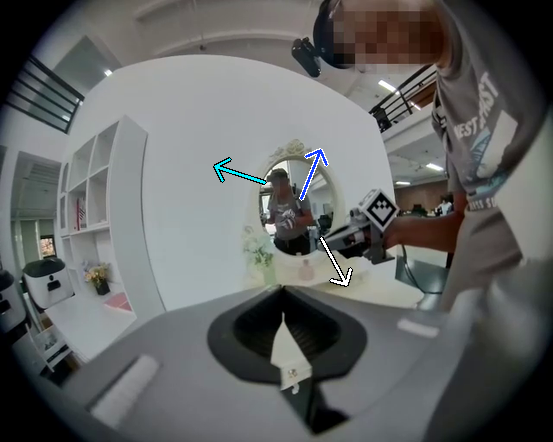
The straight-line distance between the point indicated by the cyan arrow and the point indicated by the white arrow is 1001 mm.
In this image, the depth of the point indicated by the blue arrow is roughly 740 mm.
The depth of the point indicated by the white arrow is 654 mm.
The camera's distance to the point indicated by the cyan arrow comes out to 659 mm.
